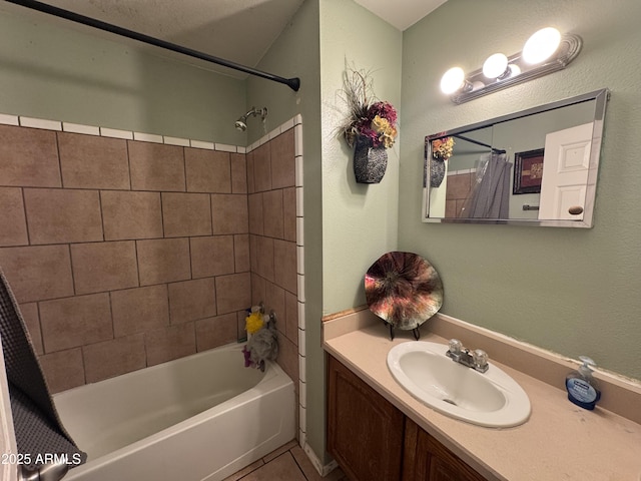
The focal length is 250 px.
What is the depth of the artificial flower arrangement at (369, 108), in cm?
112.8
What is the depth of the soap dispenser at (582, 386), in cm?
79.1
